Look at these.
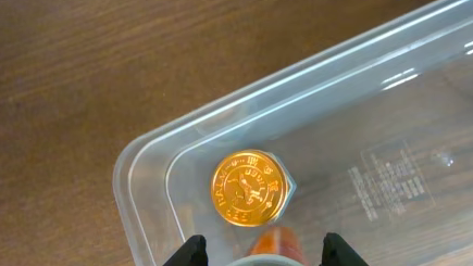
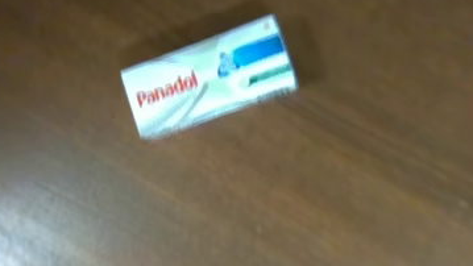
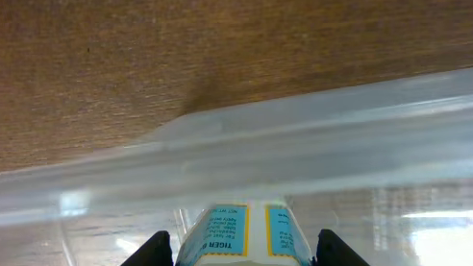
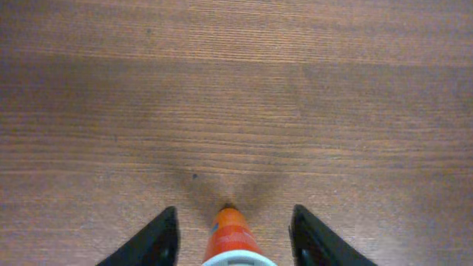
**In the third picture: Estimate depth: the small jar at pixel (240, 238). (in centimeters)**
The distance from the camera to the small jar at pixel (240, 238) is 7.8 centimeters.

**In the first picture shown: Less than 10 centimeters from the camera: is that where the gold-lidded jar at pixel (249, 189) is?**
Nope

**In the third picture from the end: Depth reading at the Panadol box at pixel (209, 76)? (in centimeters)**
The scene depth at the Panadol box at pixel (209, 76) is 31.6 centimeters.

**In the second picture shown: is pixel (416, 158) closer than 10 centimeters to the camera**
Nope

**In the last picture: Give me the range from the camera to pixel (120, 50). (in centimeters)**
The camera's distance to pixel (120, 50) comes out to 22.7 centimeters.

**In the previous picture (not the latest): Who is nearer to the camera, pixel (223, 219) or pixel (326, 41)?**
When pixel (223, 219) and pixel (326, 41) are compared by distance to the camera, the closer is pixel (223, 219).

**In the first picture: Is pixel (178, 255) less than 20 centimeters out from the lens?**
Yep

